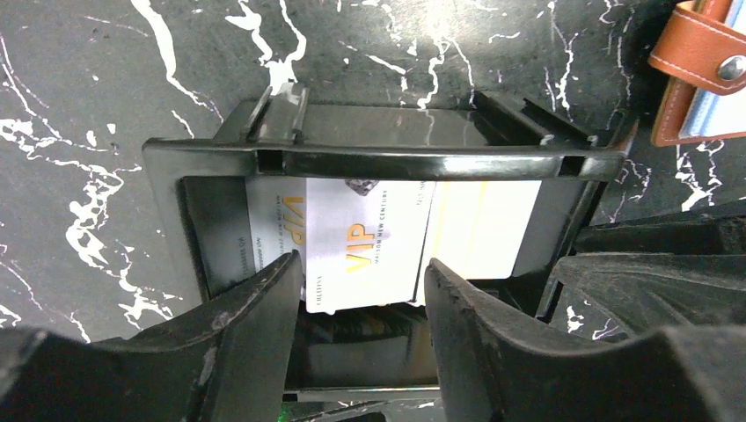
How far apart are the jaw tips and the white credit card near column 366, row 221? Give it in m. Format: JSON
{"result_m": 0.024}
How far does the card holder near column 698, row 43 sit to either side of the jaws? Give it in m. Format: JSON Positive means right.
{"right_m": 0.133}
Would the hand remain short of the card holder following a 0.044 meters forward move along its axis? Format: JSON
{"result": true}
